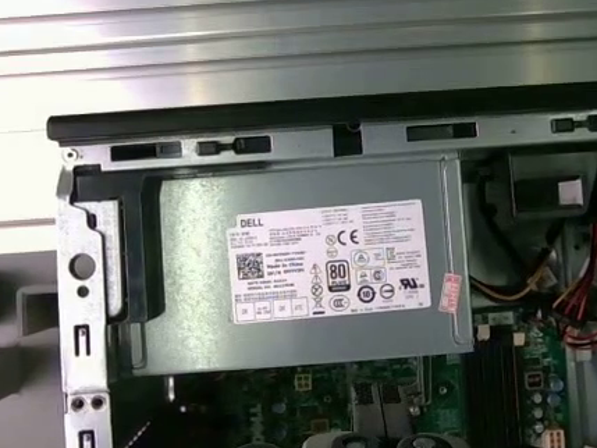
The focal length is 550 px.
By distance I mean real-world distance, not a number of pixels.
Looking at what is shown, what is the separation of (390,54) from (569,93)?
0.629 ft

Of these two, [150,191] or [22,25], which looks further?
[22,25]

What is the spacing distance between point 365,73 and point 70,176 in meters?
0.227

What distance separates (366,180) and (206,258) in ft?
0.228

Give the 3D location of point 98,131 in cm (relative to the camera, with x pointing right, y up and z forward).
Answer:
(-7.4, 3.5, 21.0)

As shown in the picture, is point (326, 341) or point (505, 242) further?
point (505, 242)

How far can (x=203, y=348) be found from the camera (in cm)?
21.9

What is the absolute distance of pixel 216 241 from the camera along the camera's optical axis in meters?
0.219

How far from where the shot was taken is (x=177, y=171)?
0.215m

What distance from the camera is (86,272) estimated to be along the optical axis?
20.9cm

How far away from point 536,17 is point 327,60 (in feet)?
0.493

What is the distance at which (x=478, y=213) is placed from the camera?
1.176 ft

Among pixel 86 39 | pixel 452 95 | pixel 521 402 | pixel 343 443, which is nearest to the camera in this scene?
pixel 343 443

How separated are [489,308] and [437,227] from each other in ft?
0.541

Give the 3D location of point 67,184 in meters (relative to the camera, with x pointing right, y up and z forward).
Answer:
(-0.086, 0.015, 0.211)

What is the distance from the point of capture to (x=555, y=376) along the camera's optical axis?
346mm

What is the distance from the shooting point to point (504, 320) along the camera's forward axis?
0.348m

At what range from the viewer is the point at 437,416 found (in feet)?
1.151

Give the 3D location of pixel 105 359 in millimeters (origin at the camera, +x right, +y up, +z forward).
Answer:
(-70, -49, 207)

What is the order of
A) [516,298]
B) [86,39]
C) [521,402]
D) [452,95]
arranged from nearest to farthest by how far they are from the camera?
[452,95] < [516,298] < [521,402] < [86,39]

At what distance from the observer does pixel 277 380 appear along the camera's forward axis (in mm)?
356

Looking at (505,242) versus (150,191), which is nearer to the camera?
(150,191)

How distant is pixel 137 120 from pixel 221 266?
0.210 ft
